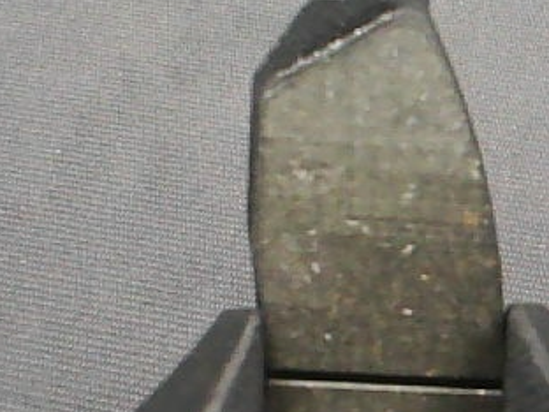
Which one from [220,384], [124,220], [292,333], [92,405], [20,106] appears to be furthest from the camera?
[20,106]

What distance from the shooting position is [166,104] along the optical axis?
34.4 cm

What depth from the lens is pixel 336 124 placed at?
0.115 m

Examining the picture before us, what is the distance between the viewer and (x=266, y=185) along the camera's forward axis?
117mm

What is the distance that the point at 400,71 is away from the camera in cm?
11.3

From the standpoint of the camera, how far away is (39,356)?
0.991 feet

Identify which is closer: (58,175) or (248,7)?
(58,175)

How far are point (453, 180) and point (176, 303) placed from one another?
202 millimetres

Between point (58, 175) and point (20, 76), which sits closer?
point (58, 175)

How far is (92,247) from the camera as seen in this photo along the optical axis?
31.8cm

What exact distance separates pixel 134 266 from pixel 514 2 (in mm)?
184

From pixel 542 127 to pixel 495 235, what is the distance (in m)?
0.219

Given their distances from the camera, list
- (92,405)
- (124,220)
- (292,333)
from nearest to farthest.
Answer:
(292,333) → (92,405) → (124,220)

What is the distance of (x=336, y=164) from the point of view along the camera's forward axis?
4.54 inches

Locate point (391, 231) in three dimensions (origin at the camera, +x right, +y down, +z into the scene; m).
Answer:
(0.016, 0.003, 0.116)

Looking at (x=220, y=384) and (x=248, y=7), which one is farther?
(x=248, y=7)

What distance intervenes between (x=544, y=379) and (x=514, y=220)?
213mm

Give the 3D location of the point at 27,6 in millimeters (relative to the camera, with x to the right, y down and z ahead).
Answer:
(-102, -84, 376)

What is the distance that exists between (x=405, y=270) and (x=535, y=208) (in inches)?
7.96

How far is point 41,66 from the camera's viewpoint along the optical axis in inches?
14.15

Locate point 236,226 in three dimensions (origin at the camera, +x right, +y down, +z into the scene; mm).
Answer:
(-13, 7, 315)

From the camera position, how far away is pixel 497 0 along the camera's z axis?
1.149ft

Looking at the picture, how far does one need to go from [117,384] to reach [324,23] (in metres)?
0.204
